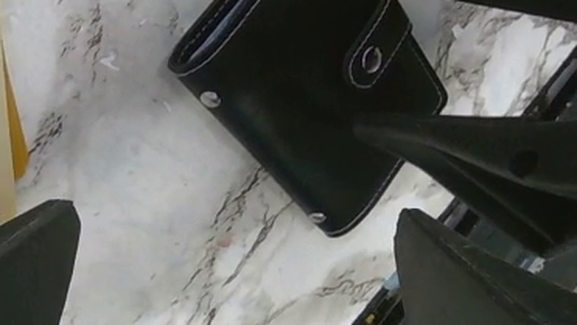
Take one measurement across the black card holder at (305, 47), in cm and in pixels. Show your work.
Real size ≈ 7.9 cm
Edges: (245, 144), (396, 1)
Size in the image = sqrt((396 - 245)^2 + (144 - 1)^2) = 208 px
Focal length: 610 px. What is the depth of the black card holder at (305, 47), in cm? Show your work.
Distance = focal length * real size / size in the image = 610 * 7.9 / 208 = 23.2 cm
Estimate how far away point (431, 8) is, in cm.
26.6
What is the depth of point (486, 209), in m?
0.212
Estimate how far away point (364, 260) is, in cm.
28.3
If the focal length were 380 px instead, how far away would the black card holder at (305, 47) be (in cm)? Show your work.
Distance = focal length * real size / size in the image = 380 * 7.9 / 208 = 14.4 cm
